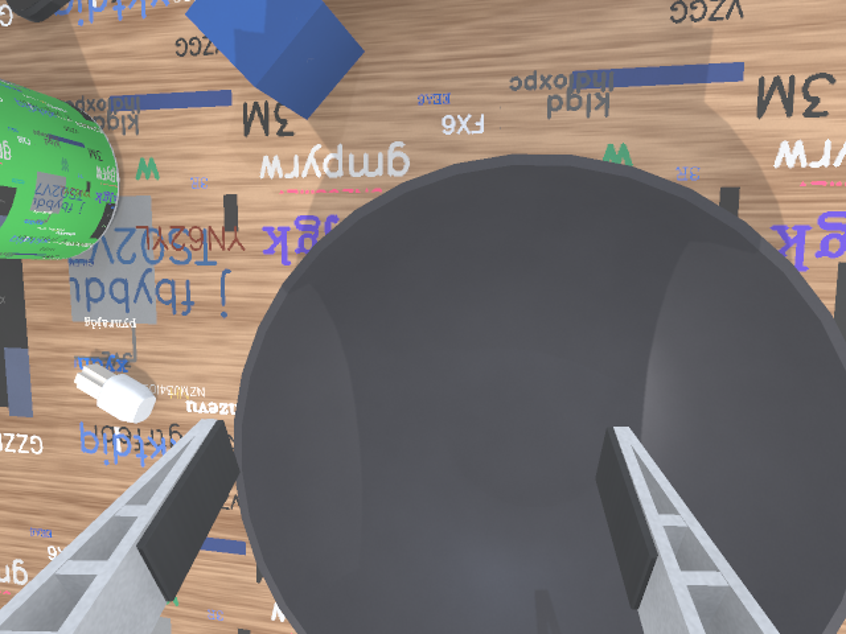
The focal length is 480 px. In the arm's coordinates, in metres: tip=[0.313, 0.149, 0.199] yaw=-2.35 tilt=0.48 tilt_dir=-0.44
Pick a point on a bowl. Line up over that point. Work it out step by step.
Bowl: at (508, 388)
Where the gripper would land: (481, 364)
Offset right in the image ≈ 0.011 m
Offset up in the image ≈ -0.010 m
Image right, in the arm's axes = (cos(yaw), sin(yaw)) = (cos(-2.35), sin(-2.35)) = (-0.703, -0.711)
Image up, in the arm's axes = (-sin(yaw), cos(yaw)) = (0.711, -0.703)
Move = offset right * image right + offset up * image up = 0.011 * (-0.703, -0.711) + (-0.010) * (0.711, -0.703) = (-0.015, -0.001) m
New position = tip + move = (0.313, 0.149) + (-0.015, -0.001) = (0.298, 0.148) m
Distance to move = sqrt((-0.015)^2 + (-0.001)^2) = 0.015 m
Lined up before the move (within 0.02 m)? 0.015 < 0.02, so yes
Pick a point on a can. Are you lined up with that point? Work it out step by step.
Can: at (1, 168)
Where the gripper would land: (481, 364)
Offset right in the image ≈ -0.170 m
Offset up in the image ≈ 0.072 m
Image right, in the arm's axes = (cos(yaw), sin(yaw)) = (cos(-2.35), sin(-2.35)) = (-0.703, -0.711)
Image up, in the arm's axes = (-sin(yaw), cos(yaw)) = (0.711, -0.703)
Move = offset right * image right + offset up * image up = -0.170 * (-0.703, -0.711) + 0.072 * (0.711, -0.703) = (0.171, 0.070) m
New position = tip + move = (0.313, 0.149) + (0.171, 0.070) = (0.484, 0.219) m
Distance to move = sqrt(0.171^2 + 0.070^2) = 0.185 m
Lined up (within 0.02 m)? 0.185 >= 0.02, so no
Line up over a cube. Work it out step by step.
Cube: at (280, 46)
Where the gripper would land: (481, 364)
Offset right in the image ≈ -0.069 m
Offset up in the image ≈ 0.115 m
Image right, in the arm's axes = (cos(yaw), sin(yaw)) = (cos(-2.35), sin(-2.35)) = (-0.703, -0.711)
Image up, in the arm's axes = (-sin(yaw), cos(yaw)) = (0.711, -0.703)
Move = offset right * image right + offset up * image up = -0.069 * (-0.703, -0.711) + 0.115 * (0.711, -0.703) = (0.130, -0.032) m
New position = tip + move = (0.313, 0.149) + (0.130, -0.032) = (0.443, 0.117) m
Distance to move = sqrt(0.130^2 + (-0.032)^2) = 0.134 m
Lined up before the move (within 0.02 m)? 0.134 >= 0.02, so no
